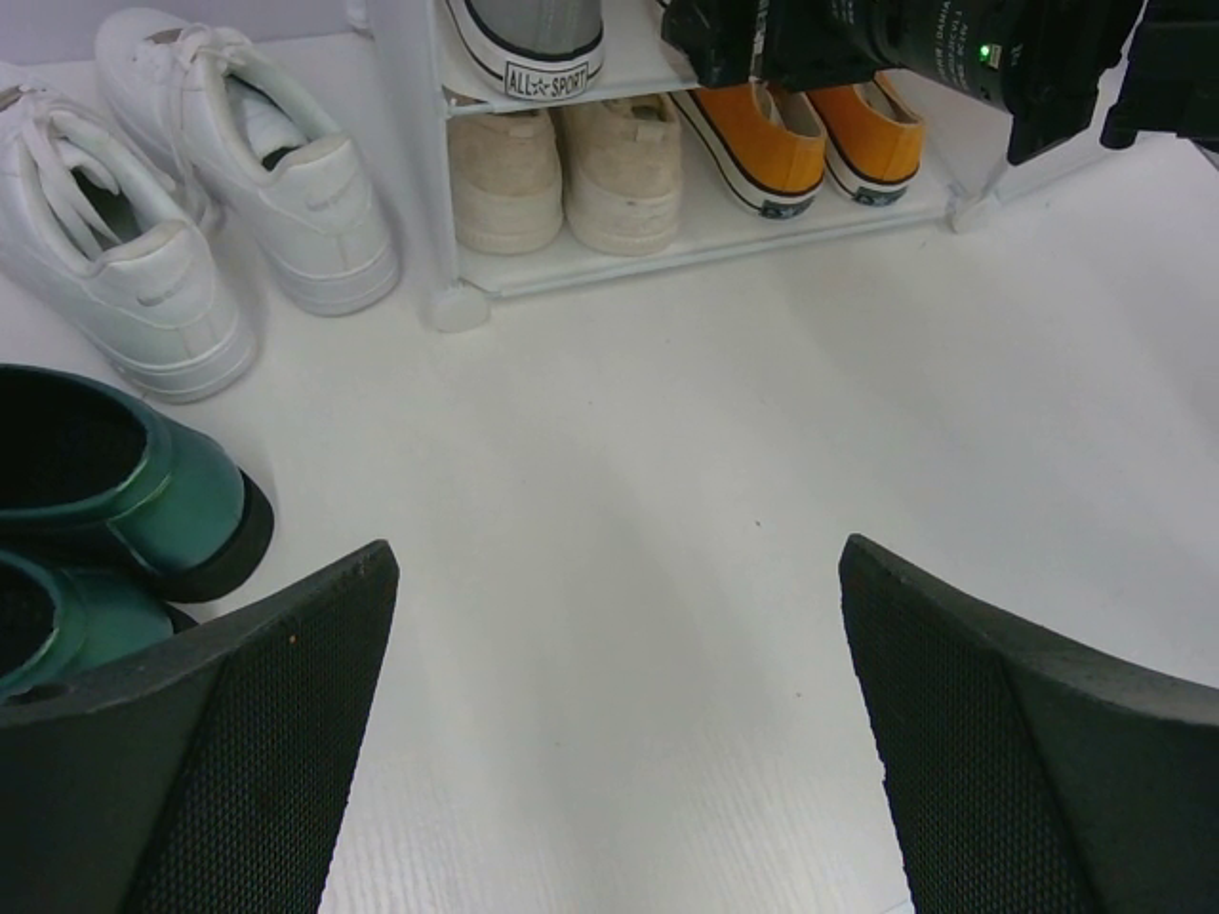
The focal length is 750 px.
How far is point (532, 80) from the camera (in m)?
0.34
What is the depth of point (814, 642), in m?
0.42
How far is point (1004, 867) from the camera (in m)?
0.08
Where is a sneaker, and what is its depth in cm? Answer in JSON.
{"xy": [623, 141], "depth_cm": 45.1}
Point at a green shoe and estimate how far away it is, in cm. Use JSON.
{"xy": [166, 475], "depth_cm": 31.8}
